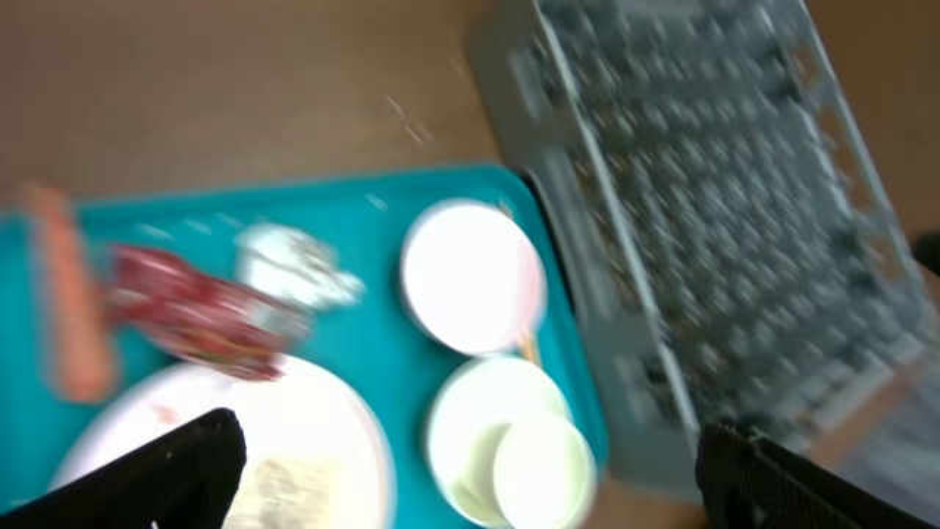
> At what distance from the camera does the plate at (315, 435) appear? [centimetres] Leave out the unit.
33.1
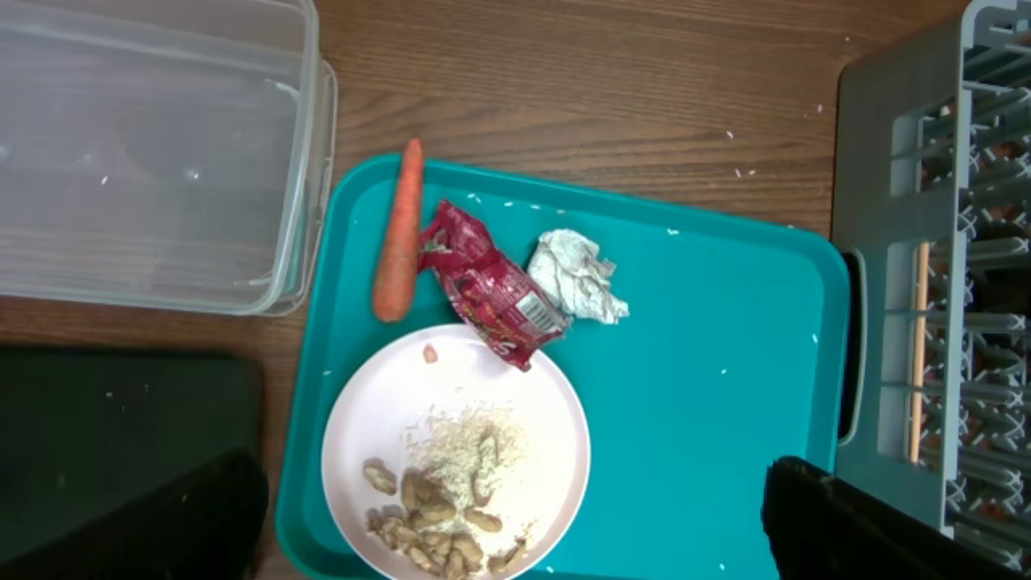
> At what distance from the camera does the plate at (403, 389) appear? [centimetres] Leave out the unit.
37.5
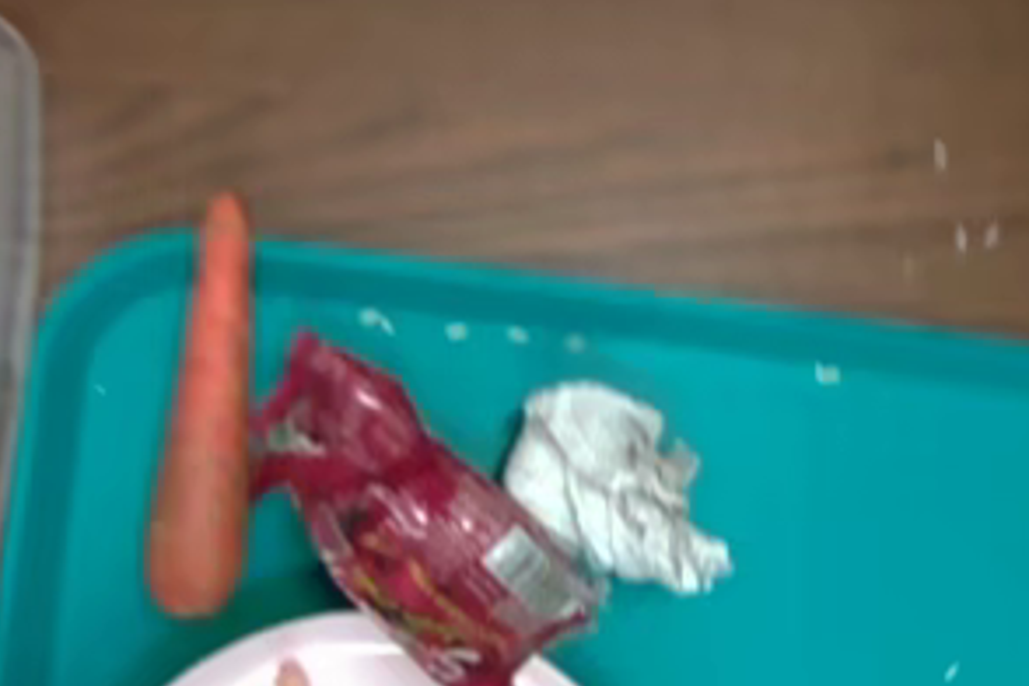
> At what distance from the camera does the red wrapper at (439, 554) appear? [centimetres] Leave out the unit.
35.9
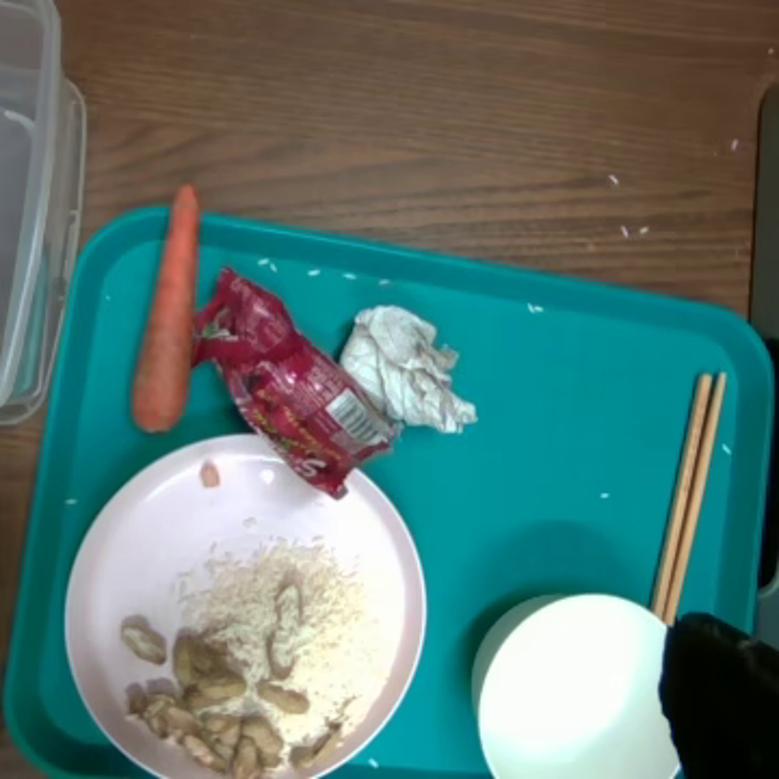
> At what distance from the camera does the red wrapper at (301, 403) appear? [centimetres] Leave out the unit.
37.4
